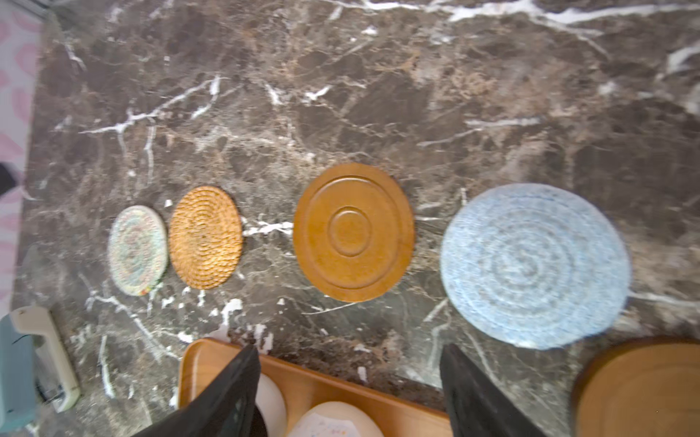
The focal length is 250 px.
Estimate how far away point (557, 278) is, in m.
0.162
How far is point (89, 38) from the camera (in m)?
0.375
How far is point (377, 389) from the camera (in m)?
0.205
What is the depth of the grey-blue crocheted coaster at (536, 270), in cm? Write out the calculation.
Real span ~ 10.3 cm
Edges: (510, 342), (561, 189)
Apparent span = sqrt((561 - 510)**2 + (342 - 189)**2) = 161 px
Depth = focal length * real span / apparent span = 250 * 10.3 / 161 = 16.0 cm
